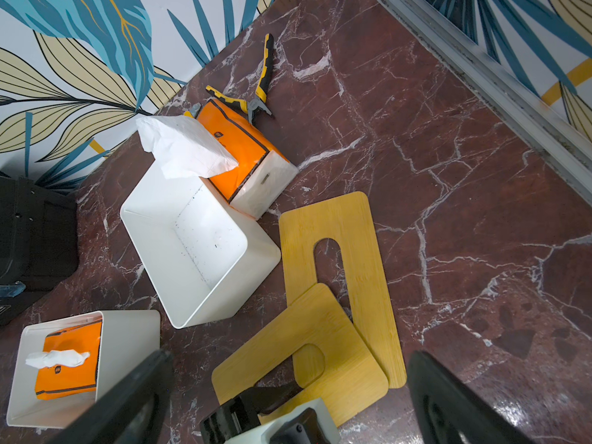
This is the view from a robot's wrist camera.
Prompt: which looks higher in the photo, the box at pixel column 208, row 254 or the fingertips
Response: the box at pixel column 208, row 254

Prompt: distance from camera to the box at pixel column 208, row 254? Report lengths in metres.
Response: 0.409 m

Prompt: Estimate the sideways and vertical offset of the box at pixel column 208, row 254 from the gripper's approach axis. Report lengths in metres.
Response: 0.128 m left, then 0.141 m down

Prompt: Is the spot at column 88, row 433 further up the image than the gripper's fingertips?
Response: no

